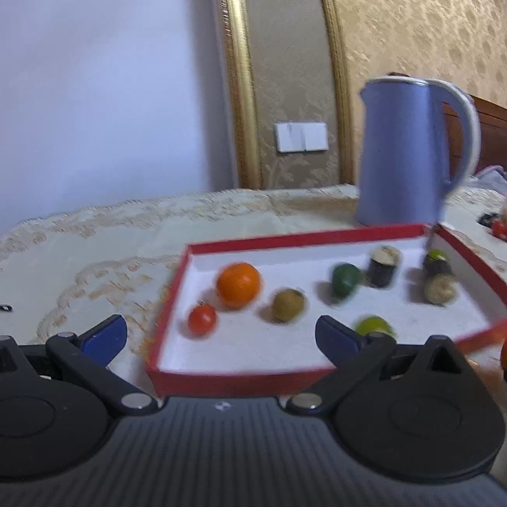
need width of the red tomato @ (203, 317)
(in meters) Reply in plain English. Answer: The width across the red tomato @ (203, 317) works out to 0.027 m.
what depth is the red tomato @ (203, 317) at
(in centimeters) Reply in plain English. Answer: From the viewpoint of this photo, the red tomato @ (203, 317) is 22.9 cm away.
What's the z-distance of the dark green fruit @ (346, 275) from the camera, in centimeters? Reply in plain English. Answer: Seen from the camera, the dark green fruit @ (346, 275) lies at a depth of 24.8 cm.
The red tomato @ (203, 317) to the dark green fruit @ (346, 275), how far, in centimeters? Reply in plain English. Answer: The actual distance between the red tomato @ (203, 317) and the dark green fruit @ (346, 275) is close to 13.4 cm.
